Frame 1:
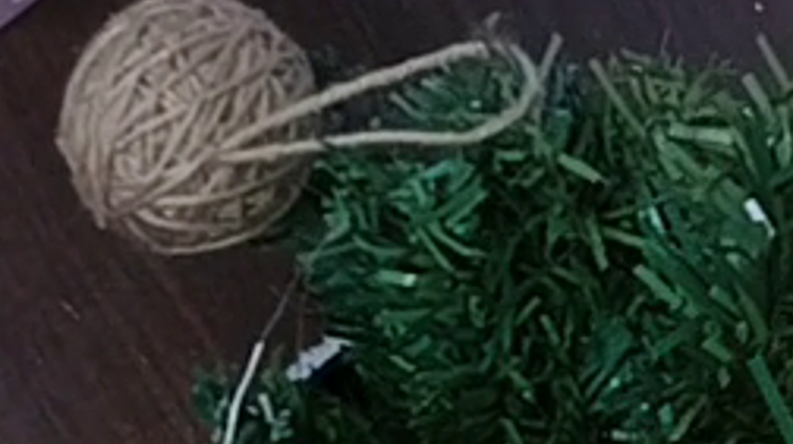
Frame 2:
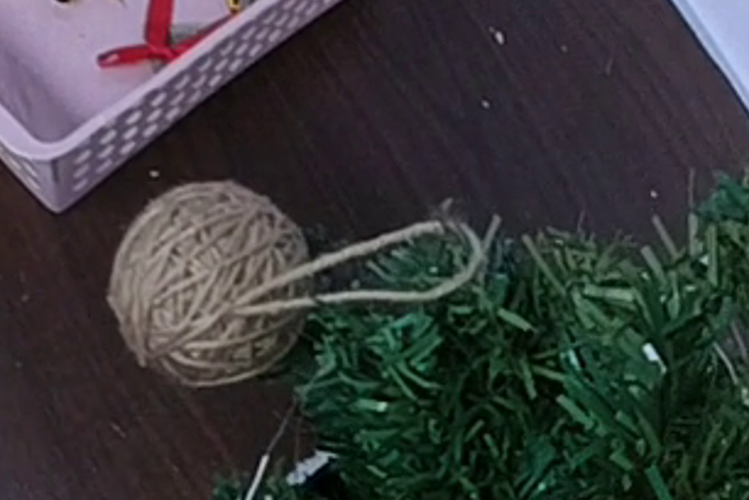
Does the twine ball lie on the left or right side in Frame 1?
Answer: left
